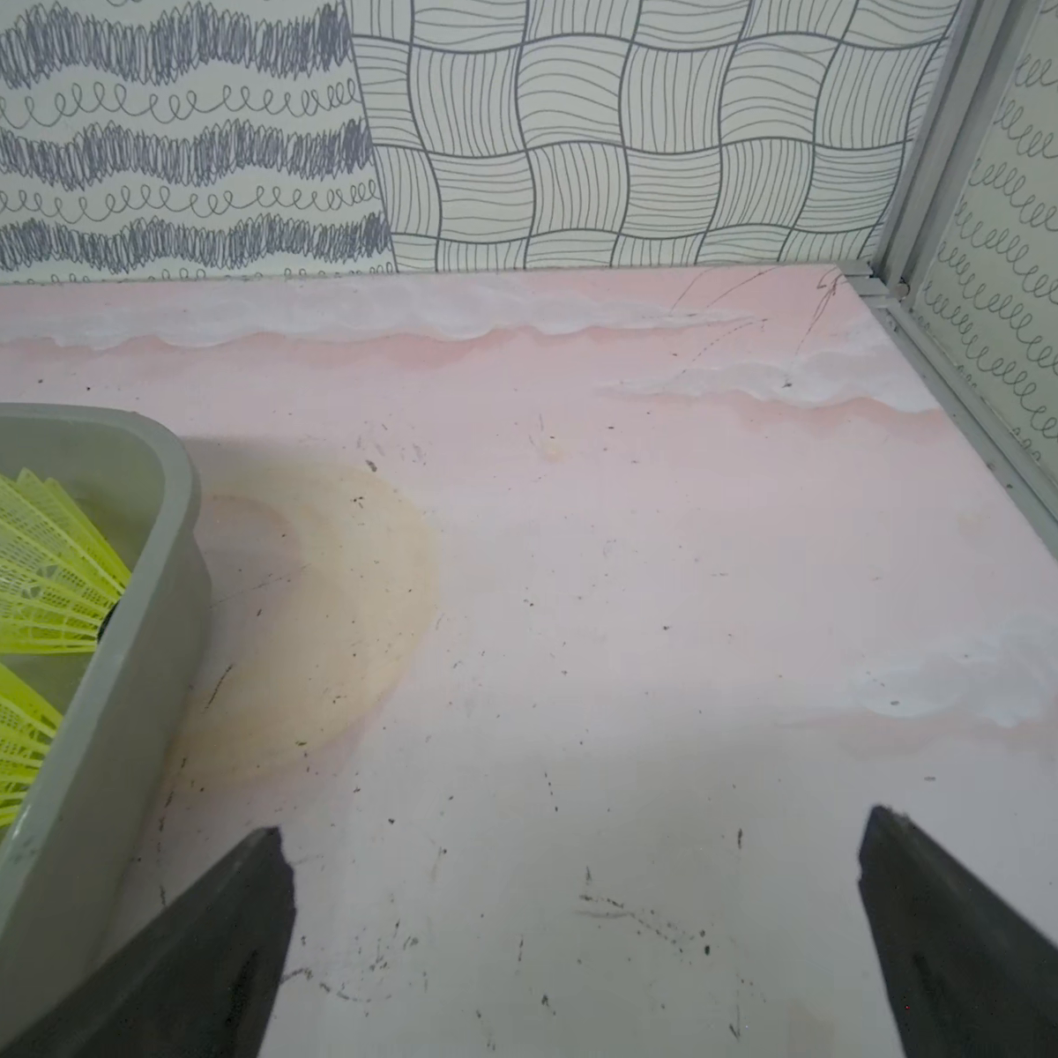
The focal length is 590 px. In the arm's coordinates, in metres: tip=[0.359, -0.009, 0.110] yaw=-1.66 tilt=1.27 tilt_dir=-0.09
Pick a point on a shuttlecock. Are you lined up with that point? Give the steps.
Shuttlecock: pixel (12, 570)
Where the gripper would land if lowered straight down: (568, 987)
Gap right in the picture ≈ -0.181 m
Gap up in the picture ≈ 0.091 m
Picture right, in the arm's axes = (cos(yaw), sin(yaw)) = (cos(-1.66), sin(-1.66)) = (-0.089, -0.996)
Picture up, in the arm's axes = (-sin(yaw), cos(yaw)) = (0.996, -0.089)
Move = gap right × picture right + gap up × picture up = -0.181 × (-0.089, -0.996) + 0.091 × (0.996, -0.089) = (0.107, 0.172) m
New position = tip + move = (0.359, -0.009) + (0.107, 0.172) = (0.466, 0.163) m
Length of the move = √(0.107² + 0.172²) = 0.203 m
Lined up (within 0.02 m)? 0.203 ≥ 0.02, so no
